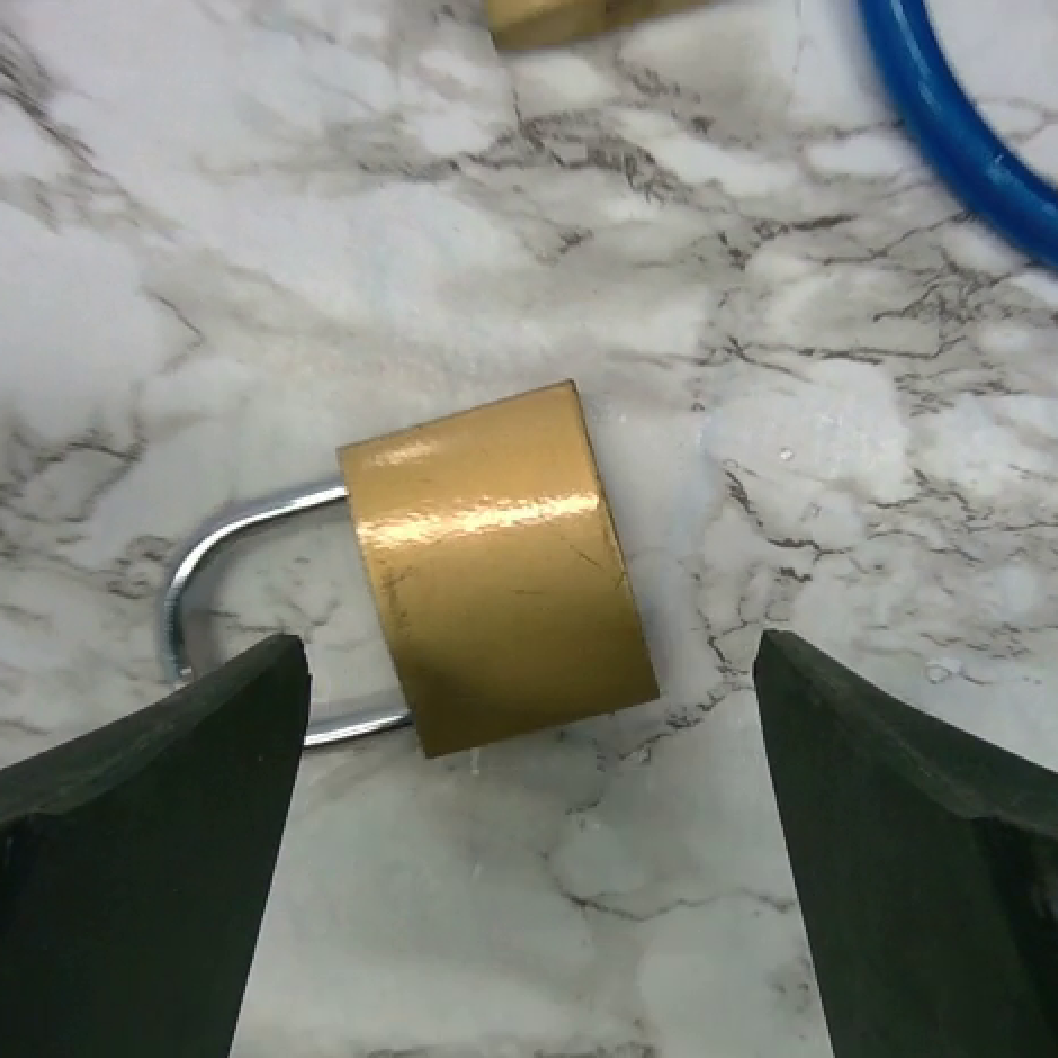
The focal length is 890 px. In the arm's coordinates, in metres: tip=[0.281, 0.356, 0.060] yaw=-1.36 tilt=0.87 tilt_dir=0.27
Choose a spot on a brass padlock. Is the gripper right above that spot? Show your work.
Brass padlock: at (494, 570)
Spot straight below the gripper: (544, 640)
Gap right in the picture ≈ -0.009 m
Gap up in the picture ≈ 0.013 m
Picture right, in the arm's axes = (cos(yaw), sin(yaw)) = (cos(-1.36), sin(-1.36)) = (0.209, -0.978)
Picture up, in the arm's axes = (-sin(yaw), cos(yaw)) = (0.978, 0.209)
Move = gap right × picture right + gap up × picture up = -0.009 × (0.209, -0.978) + 0.013 × (0.978, 0.209) = (0.011, 0.012) m
Target = tip + move = (0.281, 0.356) + (0.011, 0.012) = (0.292, 0.368) m
Distance to move = √(0.011² + 0.012²) = 0.016 m
Lined up (within 0.02 m)? 0.016 < 0.02, so yes
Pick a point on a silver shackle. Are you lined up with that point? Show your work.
Silver shackle: at (212, 586)
Spot straight below the gripper: (544, 640)
Gap right in the picture ≈ -0.076 m
Gap up in the picture ≈ 0.010 m
Picture right, in the arm's axes = (cos(yaw), sin(yaw)) = (cos(-1.36), sin(-1.36)) = (0.209, -0.978)
Picture up, in the arm's axes = (-sin(yaw), cos(yaw)) = (0.978, 0.209)
Move = gap right × picture right + gap up × picture up = -0.076 × (0.209, -0.978) + 0.010 × (0.978, 0.209) = (-0.006, 0.076) m
Target = tip + move = (0.281, 0.356) + (-0.006, 0.076) = (0.275, 0.432) m
Distance to move = √((-0.006)² + 0.076²) = 0.076 m
Lined up (within 0.02 m)? 0.076 ≥ 0.02, so no
